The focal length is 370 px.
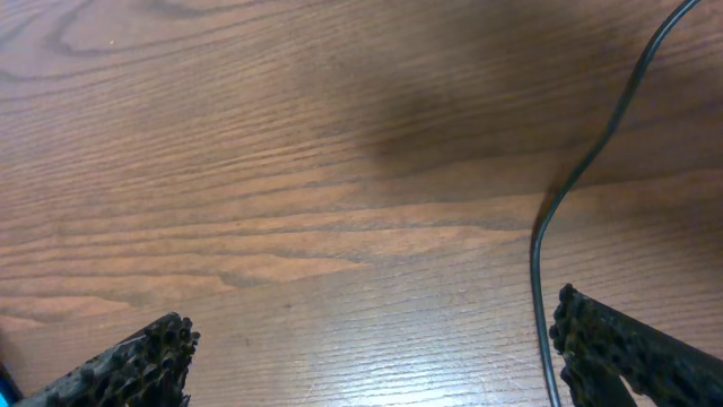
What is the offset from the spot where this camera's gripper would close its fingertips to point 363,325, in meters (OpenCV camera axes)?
(0.003, 0.042, 0.133)

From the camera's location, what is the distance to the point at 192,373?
0.821ft

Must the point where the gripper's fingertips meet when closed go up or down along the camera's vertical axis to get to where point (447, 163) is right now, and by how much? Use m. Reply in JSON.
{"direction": "up", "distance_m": 0.059}

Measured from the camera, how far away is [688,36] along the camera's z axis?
0.208 meters

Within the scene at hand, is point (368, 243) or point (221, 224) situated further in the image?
point (221, 224)

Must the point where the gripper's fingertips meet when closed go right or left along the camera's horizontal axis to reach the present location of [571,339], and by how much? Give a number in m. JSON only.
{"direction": "right", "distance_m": 0.047}

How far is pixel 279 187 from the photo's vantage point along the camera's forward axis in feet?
0.838

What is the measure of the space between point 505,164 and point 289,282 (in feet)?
0.511

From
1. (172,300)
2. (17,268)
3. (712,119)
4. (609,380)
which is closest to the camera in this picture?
(609,380)

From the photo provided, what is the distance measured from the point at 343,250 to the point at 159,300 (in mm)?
144

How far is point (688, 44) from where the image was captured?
0.679 ft

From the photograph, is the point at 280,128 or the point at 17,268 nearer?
the point at 280,128

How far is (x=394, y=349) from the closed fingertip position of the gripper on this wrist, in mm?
139

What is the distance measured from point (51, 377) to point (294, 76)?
0.965 feet

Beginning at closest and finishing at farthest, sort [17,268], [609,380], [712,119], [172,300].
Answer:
[609,380] < [712,119] < [172,300] < [17,268]

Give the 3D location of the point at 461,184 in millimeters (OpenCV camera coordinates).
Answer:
(64, -10, 226)

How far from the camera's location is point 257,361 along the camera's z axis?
9.47 inches

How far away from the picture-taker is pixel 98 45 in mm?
318

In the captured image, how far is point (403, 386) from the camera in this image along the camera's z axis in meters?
0.216

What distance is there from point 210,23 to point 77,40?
0.453ft

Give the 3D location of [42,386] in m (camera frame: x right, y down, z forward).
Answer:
(-0.242, 0.141, 0.279)

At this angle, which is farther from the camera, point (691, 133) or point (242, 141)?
point (242, 141)

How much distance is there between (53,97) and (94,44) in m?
0.060

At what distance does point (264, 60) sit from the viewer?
274 mm

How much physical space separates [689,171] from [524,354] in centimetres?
13.4

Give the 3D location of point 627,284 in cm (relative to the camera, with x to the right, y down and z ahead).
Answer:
(14.6, 4.5, 19.6)

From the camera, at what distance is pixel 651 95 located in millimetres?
207
